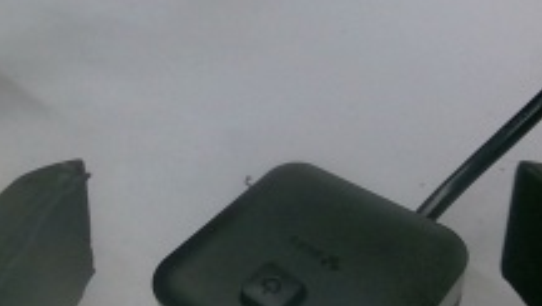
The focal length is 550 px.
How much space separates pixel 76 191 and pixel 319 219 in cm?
6.8

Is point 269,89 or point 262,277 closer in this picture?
point 262,277

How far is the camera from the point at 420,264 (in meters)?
0.125

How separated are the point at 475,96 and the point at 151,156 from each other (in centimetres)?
16.0

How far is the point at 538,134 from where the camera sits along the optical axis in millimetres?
244

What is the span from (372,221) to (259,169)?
0.114 m

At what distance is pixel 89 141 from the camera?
0.274m

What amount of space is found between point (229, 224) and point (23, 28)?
322 millimetres

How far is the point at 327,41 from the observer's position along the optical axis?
1.075 ft

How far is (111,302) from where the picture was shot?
0.197 meters

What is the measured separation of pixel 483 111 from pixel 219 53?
153mm

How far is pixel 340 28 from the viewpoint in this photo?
1.110ft

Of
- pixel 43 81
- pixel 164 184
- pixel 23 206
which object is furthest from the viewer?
pixel 43 81

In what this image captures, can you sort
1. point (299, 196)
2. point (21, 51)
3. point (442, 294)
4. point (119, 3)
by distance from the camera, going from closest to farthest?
point (442, 294) → point (299, 196) → point (21, 51) → point (119, 3)

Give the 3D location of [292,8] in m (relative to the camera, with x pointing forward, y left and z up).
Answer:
(0.366, -0.014, 0.097)

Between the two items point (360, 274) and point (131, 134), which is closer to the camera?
point (360, 274)

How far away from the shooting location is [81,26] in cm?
38.3

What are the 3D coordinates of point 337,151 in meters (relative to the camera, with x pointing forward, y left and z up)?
(0.249, -0.030, 0.001)

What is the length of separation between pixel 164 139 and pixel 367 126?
9.9cm

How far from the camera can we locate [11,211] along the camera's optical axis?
0.248ft

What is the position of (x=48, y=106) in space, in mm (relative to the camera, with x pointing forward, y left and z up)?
(305, 127, 27)

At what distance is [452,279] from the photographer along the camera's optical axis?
0.123m

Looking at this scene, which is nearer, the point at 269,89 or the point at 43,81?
the point at 269,89
